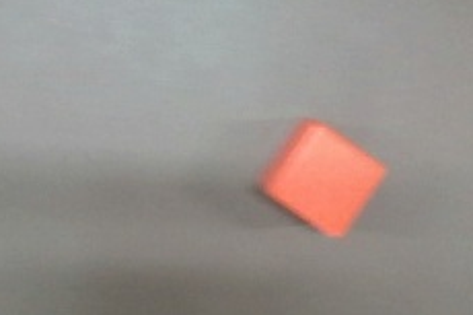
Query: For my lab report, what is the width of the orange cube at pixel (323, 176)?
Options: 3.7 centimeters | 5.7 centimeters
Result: 5.7 centimeters
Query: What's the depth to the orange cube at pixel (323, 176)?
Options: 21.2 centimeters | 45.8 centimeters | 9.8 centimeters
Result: 45.8 centimeters
